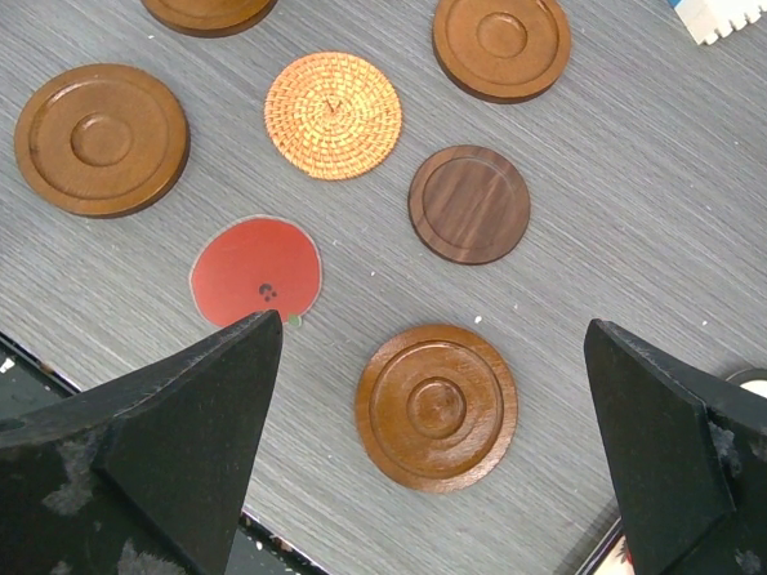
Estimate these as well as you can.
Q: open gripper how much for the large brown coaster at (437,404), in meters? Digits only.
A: 0.107
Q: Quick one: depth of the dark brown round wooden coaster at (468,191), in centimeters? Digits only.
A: 40.6
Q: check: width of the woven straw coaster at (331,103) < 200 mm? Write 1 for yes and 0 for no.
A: 1
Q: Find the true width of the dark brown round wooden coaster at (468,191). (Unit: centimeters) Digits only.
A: 8.8
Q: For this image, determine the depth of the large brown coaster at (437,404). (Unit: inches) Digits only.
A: 14.7
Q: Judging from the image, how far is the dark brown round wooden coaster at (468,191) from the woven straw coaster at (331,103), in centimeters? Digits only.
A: 11.8
